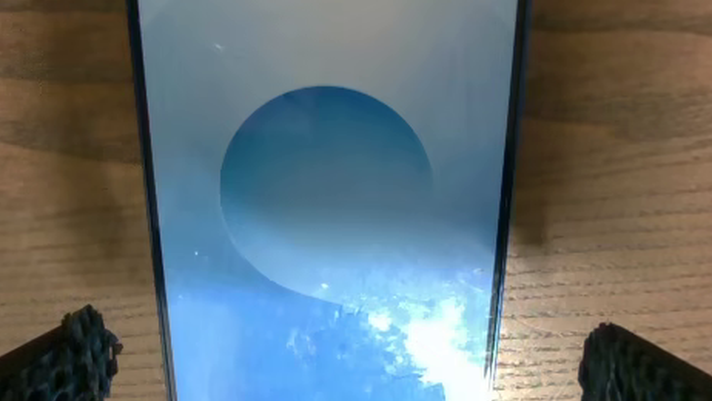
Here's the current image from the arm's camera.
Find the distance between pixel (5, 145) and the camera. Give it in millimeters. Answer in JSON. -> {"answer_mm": 107}
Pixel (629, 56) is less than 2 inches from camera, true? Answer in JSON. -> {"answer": false}
